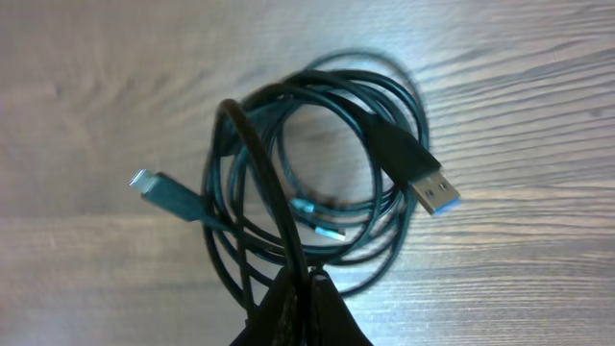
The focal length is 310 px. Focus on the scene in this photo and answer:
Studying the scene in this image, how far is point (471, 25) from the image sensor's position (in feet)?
0.826

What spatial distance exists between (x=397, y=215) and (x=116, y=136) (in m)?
0.261

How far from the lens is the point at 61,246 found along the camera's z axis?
0.297m

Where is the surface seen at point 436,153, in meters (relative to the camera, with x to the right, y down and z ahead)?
(0.111, -0.018, 0.271)

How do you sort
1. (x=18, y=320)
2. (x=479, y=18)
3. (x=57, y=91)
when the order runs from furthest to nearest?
(x=18, y=320)
(x=57, y=91)
(x=479, y=18)

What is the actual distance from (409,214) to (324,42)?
0.166m

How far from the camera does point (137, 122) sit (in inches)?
10.80

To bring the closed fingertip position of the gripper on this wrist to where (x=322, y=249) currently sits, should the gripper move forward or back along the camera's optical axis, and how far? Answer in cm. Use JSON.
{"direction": "forward", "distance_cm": 19.2}

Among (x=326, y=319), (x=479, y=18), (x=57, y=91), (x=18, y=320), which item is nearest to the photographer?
(x=326, y=319)

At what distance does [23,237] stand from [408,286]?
37.1cm

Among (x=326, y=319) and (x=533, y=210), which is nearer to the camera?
(x=326, y=319)

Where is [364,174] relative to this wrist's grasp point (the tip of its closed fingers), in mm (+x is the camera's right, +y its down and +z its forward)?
(50, -33, 181)

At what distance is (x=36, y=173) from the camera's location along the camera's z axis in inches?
11.23

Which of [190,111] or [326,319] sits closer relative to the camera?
[326,319]

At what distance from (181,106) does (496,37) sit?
0.270 meters

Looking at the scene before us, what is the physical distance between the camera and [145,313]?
30.7 cm

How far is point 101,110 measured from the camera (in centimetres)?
27.3

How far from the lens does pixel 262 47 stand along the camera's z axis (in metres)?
0.260

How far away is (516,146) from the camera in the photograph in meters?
0.268

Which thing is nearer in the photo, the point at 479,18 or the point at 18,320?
the point at 479,18

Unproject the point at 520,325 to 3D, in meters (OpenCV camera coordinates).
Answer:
(0.204, 0.146, 0.297)

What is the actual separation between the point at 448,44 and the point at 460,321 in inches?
10.01

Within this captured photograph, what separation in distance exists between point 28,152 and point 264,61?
23.2 centimetres

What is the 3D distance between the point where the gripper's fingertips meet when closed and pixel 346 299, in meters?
0.223

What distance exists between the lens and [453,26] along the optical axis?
25.2 cm

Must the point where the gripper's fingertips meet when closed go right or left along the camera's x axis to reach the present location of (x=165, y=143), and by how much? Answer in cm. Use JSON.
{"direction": "left", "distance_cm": 12.6}

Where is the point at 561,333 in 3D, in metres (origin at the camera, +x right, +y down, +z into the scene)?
(0.243, 0.153, 0.297)
